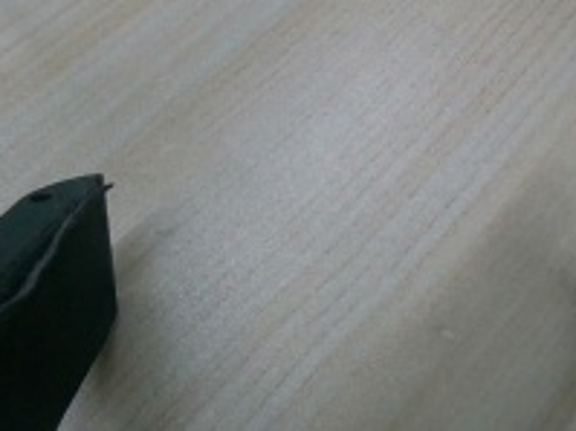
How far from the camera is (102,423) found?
102 millimetres

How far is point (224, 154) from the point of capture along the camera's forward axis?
0.118 meters

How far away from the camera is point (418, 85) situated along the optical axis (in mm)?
123

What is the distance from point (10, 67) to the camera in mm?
125

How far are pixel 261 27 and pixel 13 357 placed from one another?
85mm

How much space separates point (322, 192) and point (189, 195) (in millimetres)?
24

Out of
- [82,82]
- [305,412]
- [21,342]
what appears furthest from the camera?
[82,82]

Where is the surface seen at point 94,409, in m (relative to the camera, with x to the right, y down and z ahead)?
(-0.030, 0.030, 0.102)

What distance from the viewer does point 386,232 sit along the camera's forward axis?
0.112 meters

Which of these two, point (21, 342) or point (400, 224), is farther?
point (400, 224)

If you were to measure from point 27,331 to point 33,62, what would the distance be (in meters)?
0.075

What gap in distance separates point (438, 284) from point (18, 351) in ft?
0.222

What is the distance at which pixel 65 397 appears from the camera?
0.258 feet

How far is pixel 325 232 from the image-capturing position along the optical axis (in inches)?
4.41

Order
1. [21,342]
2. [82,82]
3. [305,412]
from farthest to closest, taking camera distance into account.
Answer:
[82,82] → [305,412] → [21,342]

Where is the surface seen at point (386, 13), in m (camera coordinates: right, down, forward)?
(0.021, -0.043, 0.129)

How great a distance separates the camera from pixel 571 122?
0.391ft

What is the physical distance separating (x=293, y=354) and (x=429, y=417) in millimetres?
24

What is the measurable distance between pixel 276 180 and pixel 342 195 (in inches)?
0.49

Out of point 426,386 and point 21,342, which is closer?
point 21,342

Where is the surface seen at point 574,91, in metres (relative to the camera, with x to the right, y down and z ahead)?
(0.057, -0.025, 0.122)

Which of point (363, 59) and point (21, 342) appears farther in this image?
point (363, 59)

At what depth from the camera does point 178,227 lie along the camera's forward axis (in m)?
0.113
